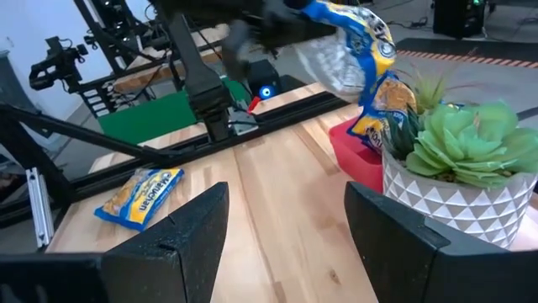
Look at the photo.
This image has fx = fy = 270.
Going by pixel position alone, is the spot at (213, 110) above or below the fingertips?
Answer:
Above
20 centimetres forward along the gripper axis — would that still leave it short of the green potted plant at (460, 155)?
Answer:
No
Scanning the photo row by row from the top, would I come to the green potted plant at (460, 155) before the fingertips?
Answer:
Yes
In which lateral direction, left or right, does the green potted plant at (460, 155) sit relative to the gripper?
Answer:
Right
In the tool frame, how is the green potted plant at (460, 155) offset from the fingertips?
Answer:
14.8 centimetres right, then 2.7 centimetres down, then 11.2 centimetres forward
